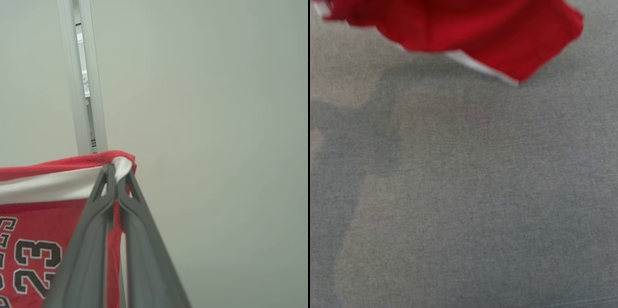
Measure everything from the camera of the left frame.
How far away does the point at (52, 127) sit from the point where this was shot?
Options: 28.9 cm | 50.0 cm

50.0 cm

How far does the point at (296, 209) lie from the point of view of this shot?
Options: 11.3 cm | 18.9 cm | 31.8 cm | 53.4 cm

53.4 cm

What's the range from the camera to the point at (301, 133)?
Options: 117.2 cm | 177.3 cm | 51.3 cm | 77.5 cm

51.3 cm

